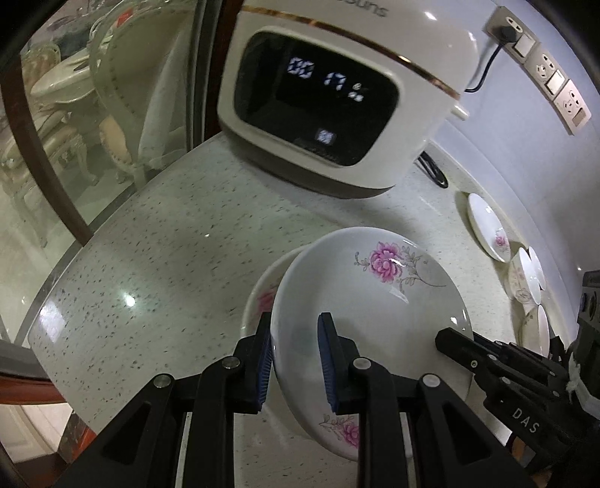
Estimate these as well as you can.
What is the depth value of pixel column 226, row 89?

14.9 cm

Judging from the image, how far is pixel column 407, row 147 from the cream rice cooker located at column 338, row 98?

7.2 cm

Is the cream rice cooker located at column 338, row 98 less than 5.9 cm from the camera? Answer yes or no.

no

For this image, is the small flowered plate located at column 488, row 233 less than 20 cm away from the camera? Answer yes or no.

no

